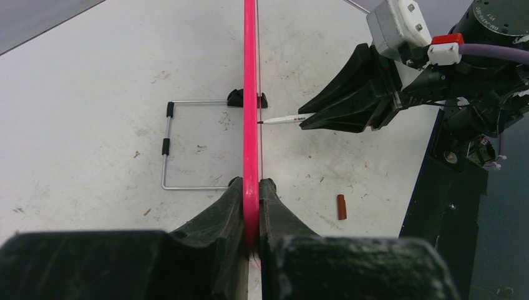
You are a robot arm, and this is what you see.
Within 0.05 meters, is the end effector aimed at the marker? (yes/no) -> no
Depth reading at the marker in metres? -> approximately 0.346 meters
